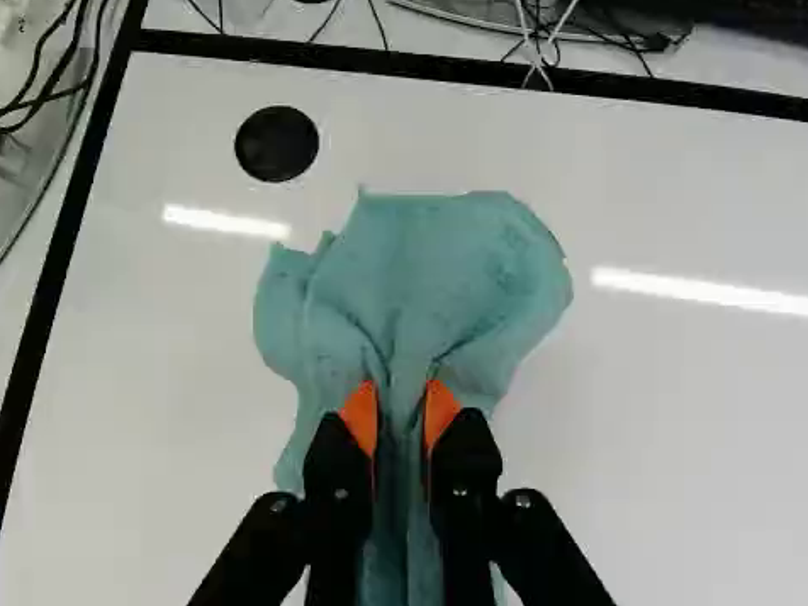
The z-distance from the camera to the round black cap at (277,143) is 42.4 cm.
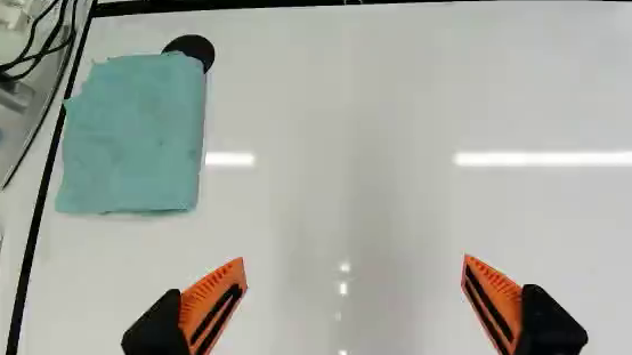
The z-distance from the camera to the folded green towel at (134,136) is 38.6 cm.
